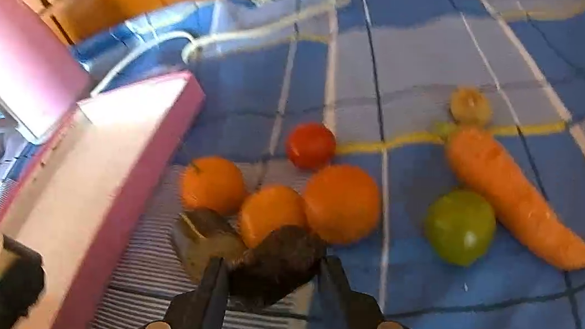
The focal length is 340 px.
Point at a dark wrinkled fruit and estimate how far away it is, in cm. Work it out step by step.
Pixel: (275, 268)
Endpoints: (257, 245), (292, 291)
Size in the image = sqrt((292 - 257)^2 + (291 - 245)^2) = 58 px
Real size ≈ 2.1 cm
Depth = focal length * real size / size in the image = 340 * 2.1 / 58 = 12.3 cm
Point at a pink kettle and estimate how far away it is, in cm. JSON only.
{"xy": [25, 71], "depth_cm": 36.5}
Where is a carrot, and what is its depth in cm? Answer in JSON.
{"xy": [478, 158], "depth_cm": 14.6}
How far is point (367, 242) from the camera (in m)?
0.167
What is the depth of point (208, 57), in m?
0.362
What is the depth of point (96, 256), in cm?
19.4
